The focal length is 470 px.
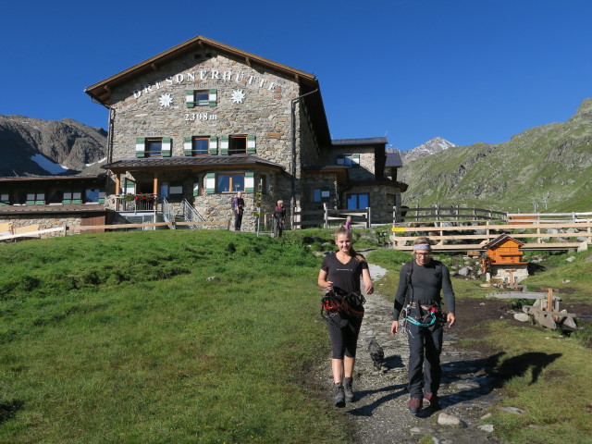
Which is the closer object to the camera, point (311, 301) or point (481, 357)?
point (481, 357)

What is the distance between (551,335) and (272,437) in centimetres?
619

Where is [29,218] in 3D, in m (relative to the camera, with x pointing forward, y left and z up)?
(27.42, 15.64, 0.19)

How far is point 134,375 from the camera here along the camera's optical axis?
656 cm

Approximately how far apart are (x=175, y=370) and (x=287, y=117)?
25495mm

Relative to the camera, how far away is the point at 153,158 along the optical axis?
3053 centimetres

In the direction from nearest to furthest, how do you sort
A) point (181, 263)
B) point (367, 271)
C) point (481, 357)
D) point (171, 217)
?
point (367, 271), point (481, 357), point (181, 263), point (171, 217)

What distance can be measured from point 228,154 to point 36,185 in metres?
15.3

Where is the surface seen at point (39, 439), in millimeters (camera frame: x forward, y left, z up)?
(4734, 2596, -2203)

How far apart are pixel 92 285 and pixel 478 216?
27598mm

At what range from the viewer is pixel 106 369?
6.80 meters

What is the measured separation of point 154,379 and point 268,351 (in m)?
1.98

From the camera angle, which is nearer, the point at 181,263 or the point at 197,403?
the point at 197,403

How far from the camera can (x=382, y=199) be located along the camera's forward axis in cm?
3806

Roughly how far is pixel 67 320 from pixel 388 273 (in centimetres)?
1118

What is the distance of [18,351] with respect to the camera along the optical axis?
7406 mm

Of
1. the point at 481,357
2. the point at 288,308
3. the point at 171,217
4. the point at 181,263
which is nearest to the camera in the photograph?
the point at 481,357

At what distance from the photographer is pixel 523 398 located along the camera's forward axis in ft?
18.9

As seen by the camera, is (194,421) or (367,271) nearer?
(194,421)

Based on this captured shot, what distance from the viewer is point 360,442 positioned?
4820 millimetres

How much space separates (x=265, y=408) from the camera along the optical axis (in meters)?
5.54

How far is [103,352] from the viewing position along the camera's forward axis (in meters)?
7.48

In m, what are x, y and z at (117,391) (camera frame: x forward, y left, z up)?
(6.01, 2.30, -2.18)
